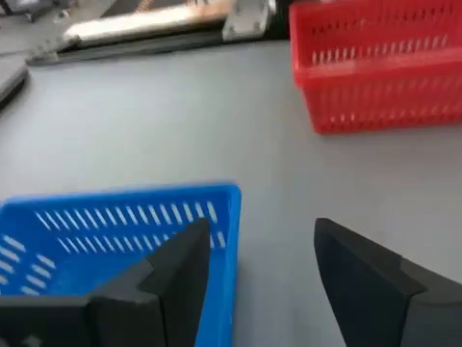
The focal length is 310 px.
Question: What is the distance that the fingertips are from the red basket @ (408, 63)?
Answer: About 6.0 inches.

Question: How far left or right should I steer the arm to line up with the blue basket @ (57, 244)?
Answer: 5.1 inches left.

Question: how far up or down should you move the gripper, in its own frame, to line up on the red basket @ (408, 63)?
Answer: 2.2 inches up.

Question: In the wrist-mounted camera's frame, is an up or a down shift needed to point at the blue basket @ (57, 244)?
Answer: Down.

